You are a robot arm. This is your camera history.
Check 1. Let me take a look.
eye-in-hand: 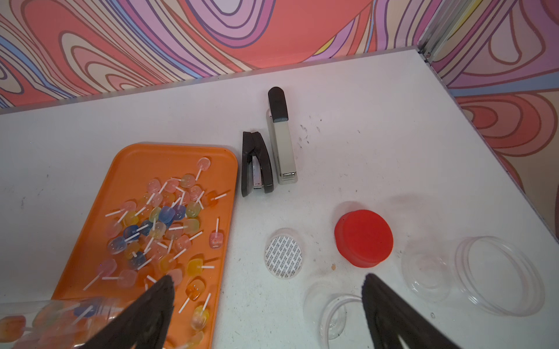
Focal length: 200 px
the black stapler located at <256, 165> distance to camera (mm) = 316
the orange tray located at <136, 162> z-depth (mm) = 348
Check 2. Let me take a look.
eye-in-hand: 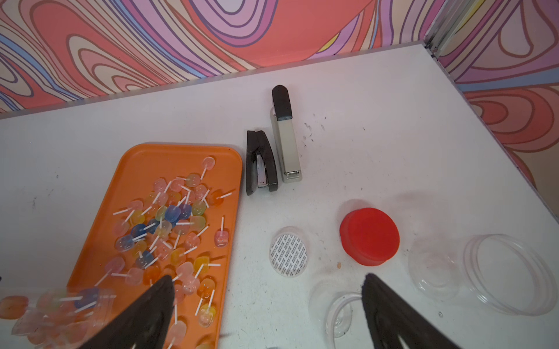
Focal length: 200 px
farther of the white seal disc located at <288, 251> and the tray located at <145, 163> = tray
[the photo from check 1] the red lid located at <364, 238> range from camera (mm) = 257
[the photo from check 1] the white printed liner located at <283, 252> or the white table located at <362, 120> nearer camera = white printed liner
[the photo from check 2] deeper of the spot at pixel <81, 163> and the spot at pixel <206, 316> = spot at pixel <81, 163>
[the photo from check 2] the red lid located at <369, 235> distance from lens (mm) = 256
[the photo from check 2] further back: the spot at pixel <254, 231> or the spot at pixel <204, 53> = spot at pixel <204, 53>
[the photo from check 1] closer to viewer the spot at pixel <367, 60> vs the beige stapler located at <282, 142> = beige stapler located at <282, 142>
